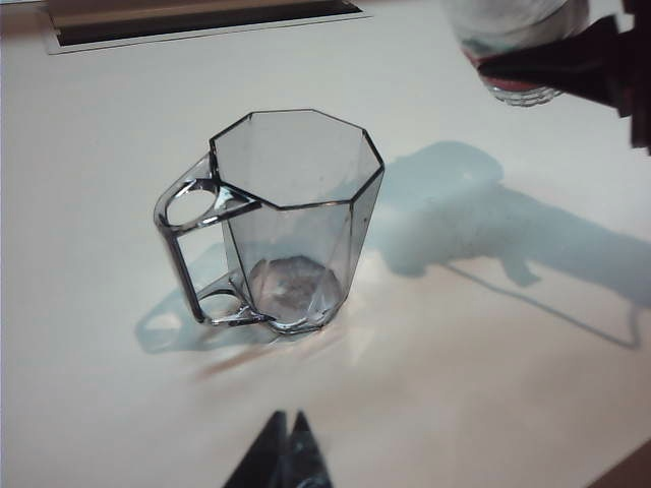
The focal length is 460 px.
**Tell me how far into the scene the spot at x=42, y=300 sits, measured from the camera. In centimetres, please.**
26.4 cm.

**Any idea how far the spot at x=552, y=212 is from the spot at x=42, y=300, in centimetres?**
35.6 cm.

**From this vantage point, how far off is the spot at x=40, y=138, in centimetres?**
36.8 cm.

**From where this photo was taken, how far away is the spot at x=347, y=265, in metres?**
0.243 m.

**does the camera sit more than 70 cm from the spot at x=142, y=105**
Nope.

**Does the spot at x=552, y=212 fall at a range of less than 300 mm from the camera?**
Nope.

